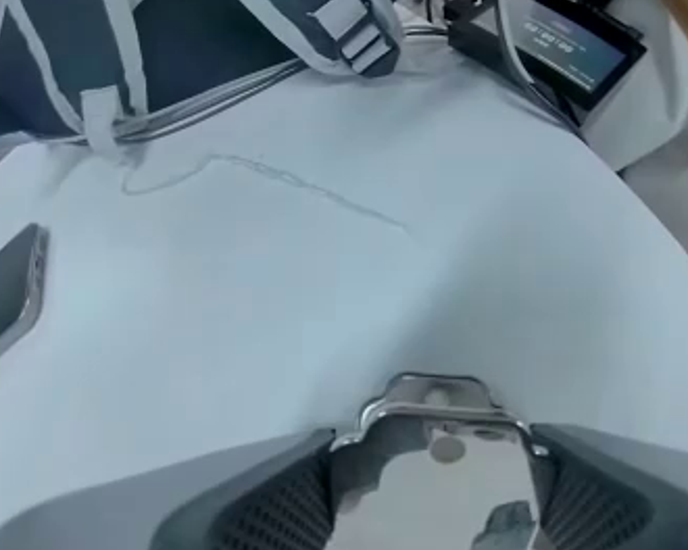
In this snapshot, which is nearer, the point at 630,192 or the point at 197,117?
the point at 630,192

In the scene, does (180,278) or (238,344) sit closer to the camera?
(238,344)

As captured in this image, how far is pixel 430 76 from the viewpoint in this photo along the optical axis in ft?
0.646

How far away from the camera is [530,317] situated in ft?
0.377

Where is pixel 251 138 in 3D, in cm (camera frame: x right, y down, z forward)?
(-6.1, -8.5, 19.7)

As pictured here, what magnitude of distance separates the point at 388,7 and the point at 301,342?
7.97 inches

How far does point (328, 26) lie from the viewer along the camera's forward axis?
0.544 ft

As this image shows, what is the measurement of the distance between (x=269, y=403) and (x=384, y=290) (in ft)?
0.216

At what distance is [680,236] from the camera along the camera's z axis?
199mm

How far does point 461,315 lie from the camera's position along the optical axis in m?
0.122

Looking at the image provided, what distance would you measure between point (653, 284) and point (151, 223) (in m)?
0.273

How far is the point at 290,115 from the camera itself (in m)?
0.201

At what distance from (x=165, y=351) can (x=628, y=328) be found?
0.694ft

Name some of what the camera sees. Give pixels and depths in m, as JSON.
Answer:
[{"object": "white table", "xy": [292, 278], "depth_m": 0.146}]

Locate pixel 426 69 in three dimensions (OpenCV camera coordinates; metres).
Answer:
(0.052, -0.150, 0.201)

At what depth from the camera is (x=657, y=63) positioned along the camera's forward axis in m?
0.132

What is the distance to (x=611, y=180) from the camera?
0.438 ft
